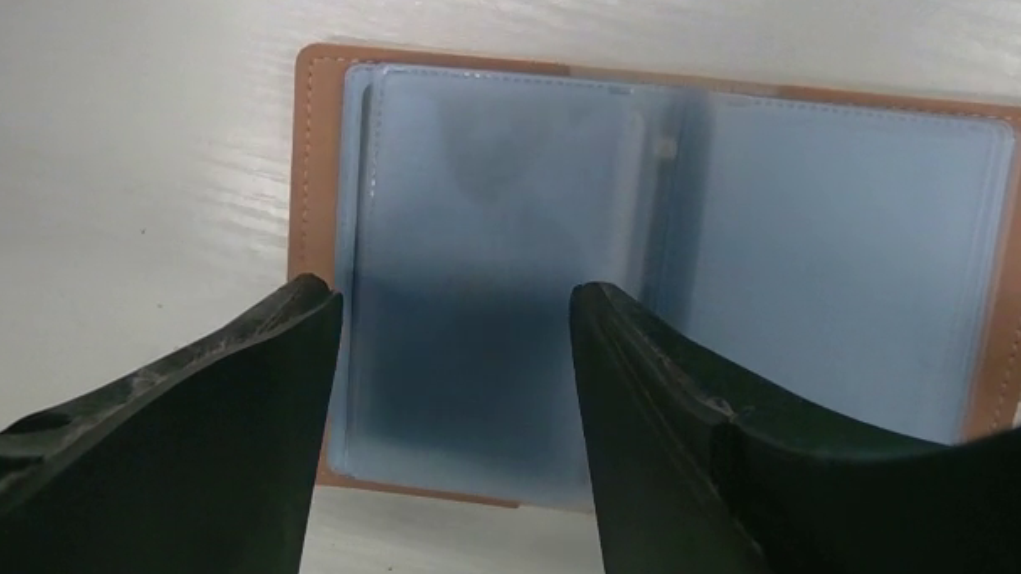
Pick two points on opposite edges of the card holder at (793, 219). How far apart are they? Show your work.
Actual size ~ 14.1 cm
Edge pixels: (337, 273), (981, 326)
Size in the image = sqrt((981 - 337)**2 + (326 - 273)**2) = 646 px
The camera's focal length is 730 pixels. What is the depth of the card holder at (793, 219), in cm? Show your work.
Depth = focal length * actual size / size in the image = 730 * 14.1 / 646 = 15.9 cm
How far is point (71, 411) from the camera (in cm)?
7.7
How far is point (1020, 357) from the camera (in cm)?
15.4
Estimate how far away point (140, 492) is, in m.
0.062
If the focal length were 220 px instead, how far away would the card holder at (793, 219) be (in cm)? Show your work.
Depth = focal length * actual size / size in the image = 220 * 14.1 / 646 = 4.8 cm
